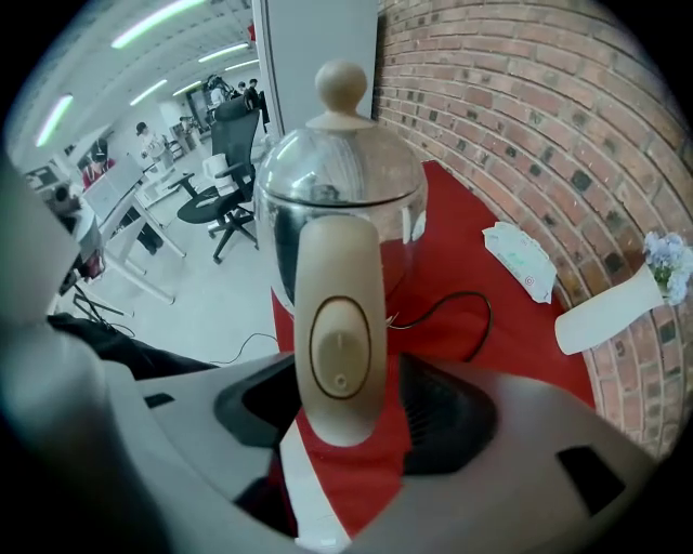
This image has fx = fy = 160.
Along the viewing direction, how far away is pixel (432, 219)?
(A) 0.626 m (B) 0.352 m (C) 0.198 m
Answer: B
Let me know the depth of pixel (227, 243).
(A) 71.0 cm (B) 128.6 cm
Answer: B
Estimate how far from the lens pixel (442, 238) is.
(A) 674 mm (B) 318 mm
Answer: B
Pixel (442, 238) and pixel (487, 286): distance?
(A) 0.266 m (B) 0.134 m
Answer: B
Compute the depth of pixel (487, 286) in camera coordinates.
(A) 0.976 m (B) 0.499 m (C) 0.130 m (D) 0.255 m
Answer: D
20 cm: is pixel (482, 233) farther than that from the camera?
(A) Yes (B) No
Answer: A
